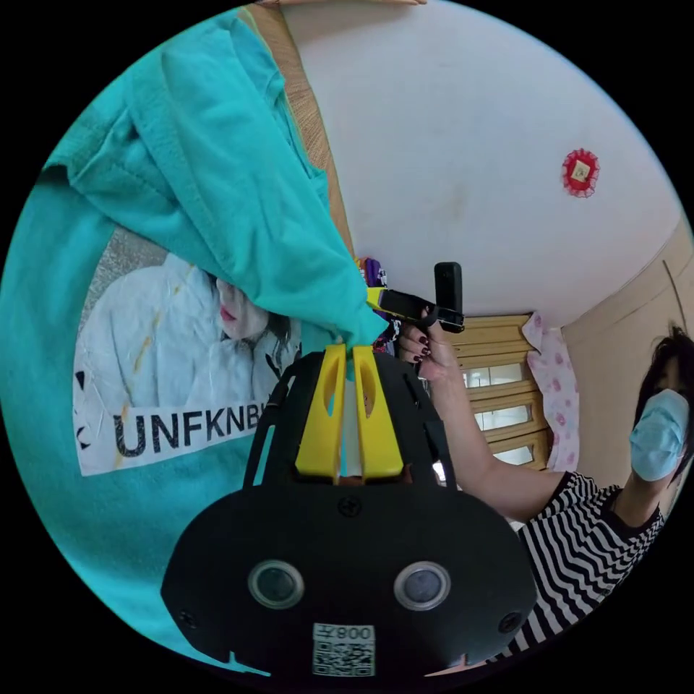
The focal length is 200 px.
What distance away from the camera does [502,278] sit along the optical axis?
1.083m

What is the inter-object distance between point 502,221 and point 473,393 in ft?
4.301

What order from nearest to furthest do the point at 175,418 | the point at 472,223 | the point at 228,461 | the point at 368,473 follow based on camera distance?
the point at 368,473 → the point at 175,418 → the point at 228,461 → the point at 472,223

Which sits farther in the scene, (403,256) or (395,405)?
(403,256)

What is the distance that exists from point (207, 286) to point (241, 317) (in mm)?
41

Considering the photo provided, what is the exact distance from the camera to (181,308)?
0.301ft

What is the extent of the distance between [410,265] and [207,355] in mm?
1126

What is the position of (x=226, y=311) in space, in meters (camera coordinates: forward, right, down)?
(0.133, -0.092, -0.032)

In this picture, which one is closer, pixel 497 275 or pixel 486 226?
pixel 486 226

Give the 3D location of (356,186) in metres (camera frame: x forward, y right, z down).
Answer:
(0.577, 0.023, -0.590)

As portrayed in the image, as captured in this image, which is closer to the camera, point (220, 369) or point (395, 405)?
point (395, 405)

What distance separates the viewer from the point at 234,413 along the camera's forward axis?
13.5cm

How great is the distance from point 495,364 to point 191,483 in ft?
6.431

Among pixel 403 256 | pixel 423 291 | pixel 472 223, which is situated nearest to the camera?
pixel 472 223

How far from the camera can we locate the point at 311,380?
0.314 ft

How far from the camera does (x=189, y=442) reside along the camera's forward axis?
9.0 cm

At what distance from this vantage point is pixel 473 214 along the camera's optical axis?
0.646 meters

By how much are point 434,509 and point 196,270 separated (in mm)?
165

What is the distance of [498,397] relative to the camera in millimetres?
1453

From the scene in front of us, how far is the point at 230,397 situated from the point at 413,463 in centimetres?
13.2

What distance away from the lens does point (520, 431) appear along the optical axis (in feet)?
4.379

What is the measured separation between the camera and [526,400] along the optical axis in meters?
1.373

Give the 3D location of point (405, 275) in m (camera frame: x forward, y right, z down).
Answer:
(1.127, 0.324, -0.463)
